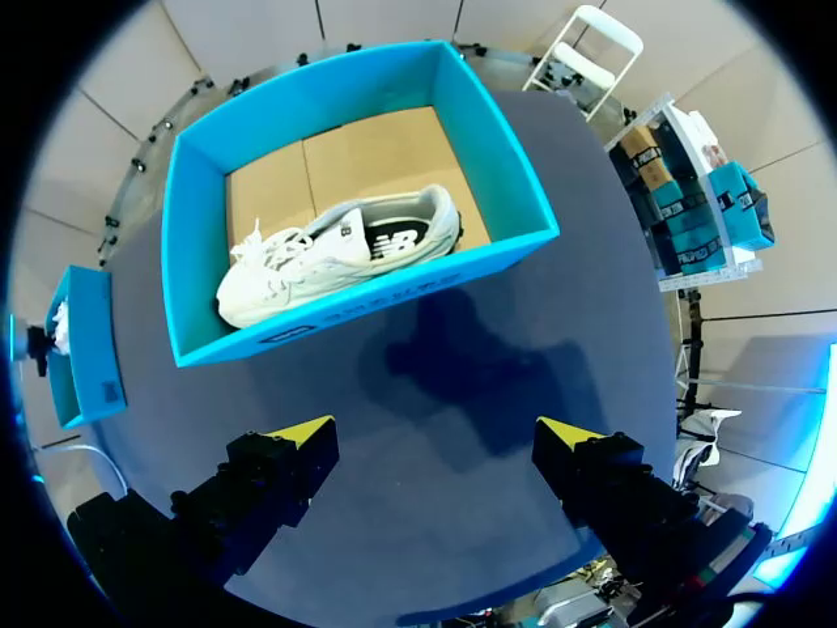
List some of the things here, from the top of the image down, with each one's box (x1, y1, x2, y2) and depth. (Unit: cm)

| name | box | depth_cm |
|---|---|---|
| brown cardboard box | [228, 107, 490, 250] | 33.6 |
| white sneaker | [217, 184, 462, 328] | 22.2 |

